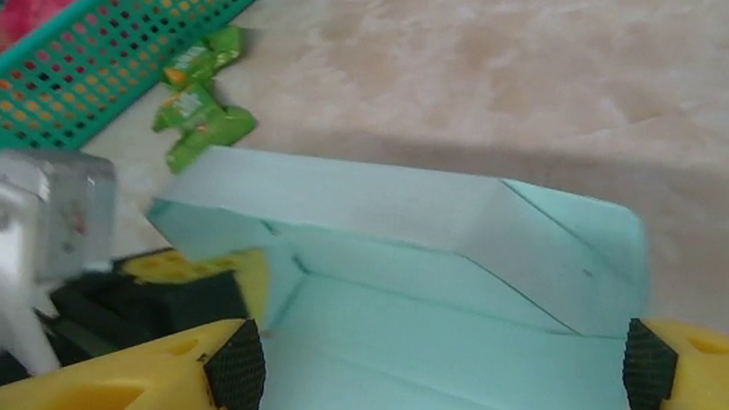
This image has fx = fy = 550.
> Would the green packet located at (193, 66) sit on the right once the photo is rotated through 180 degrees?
yes
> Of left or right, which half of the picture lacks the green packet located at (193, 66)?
right
